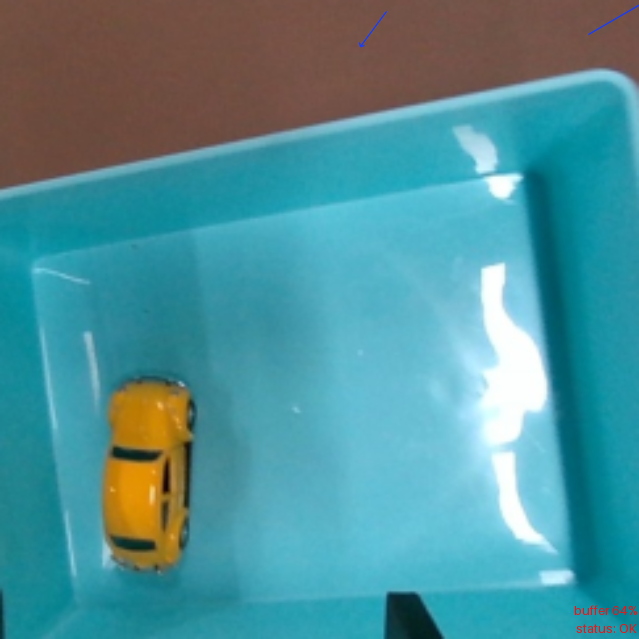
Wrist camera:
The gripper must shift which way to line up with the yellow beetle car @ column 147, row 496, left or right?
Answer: It's left for the yellow beetle car @ column 147, row 496.
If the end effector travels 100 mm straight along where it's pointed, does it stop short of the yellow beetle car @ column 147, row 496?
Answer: yes
